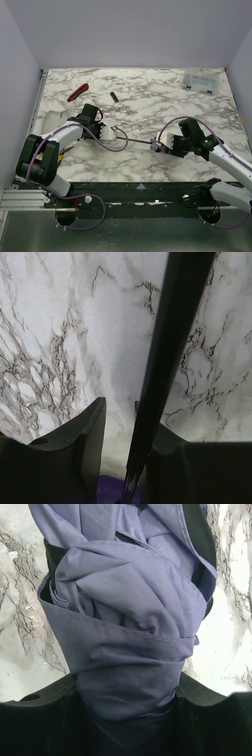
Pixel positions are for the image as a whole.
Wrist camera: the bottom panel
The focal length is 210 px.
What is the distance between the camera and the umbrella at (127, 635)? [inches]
2.9 inches
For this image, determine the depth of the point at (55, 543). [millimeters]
77 millimeters
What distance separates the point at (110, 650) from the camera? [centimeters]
7.6 centimeters
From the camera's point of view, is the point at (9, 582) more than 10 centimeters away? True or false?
True
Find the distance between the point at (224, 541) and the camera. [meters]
0.207 meters
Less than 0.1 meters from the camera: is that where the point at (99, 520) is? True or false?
True
